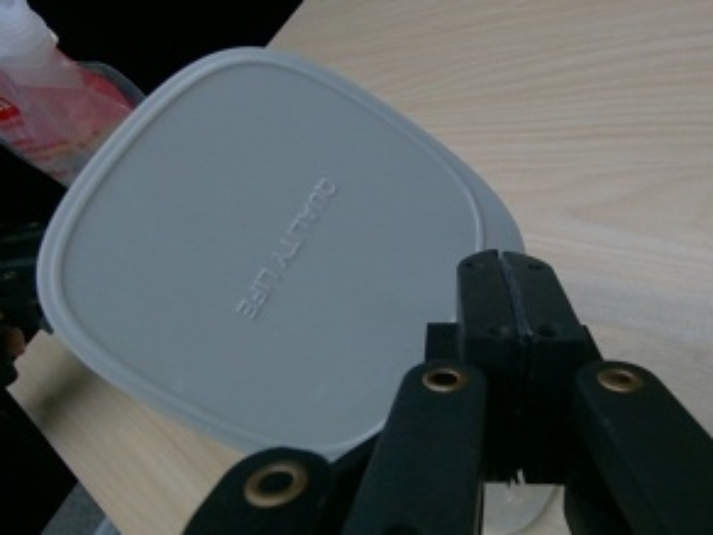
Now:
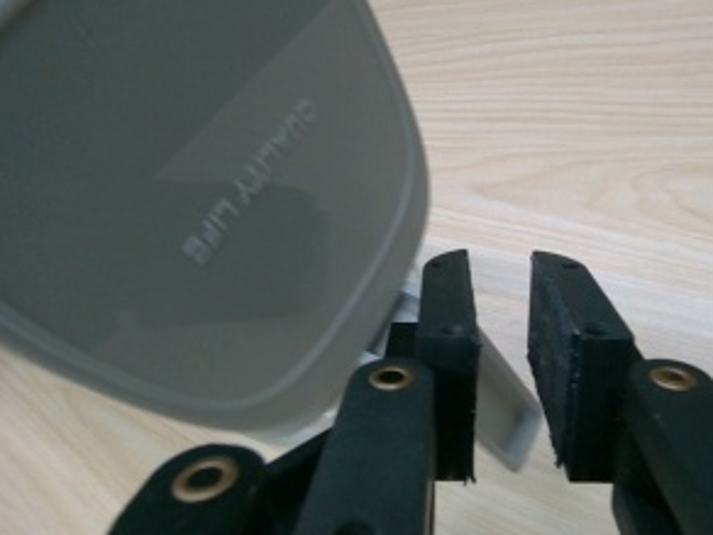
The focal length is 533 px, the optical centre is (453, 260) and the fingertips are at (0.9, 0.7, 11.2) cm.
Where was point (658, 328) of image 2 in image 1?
out of view
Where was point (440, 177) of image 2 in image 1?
[530, 202]
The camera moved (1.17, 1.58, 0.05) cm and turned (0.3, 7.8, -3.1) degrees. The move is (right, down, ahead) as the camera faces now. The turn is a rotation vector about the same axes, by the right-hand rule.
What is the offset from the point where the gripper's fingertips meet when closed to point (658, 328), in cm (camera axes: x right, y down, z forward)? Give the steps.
Match in image 1: out of view, so can't triangulate
Depth by eye ≈ 19.5 cm
Right of the camera = (x − centre x) × depth ÷ focal length = (658 − 453) × 19.5 ÷ 533 = 7.5 cm
Down from the camera = (y − centre y) × depth ÷ focal length = (328 − 260) × 19.5 ÷ 533 = 2.5 cm
Offset = (right, down, depth) − fingertips = (7.5, 2.5, 19.5) − (0.9, 0.7, 11.2) = (6.6, 1.8, 8.3) cm
Would the fingertips close on that exact spot? no
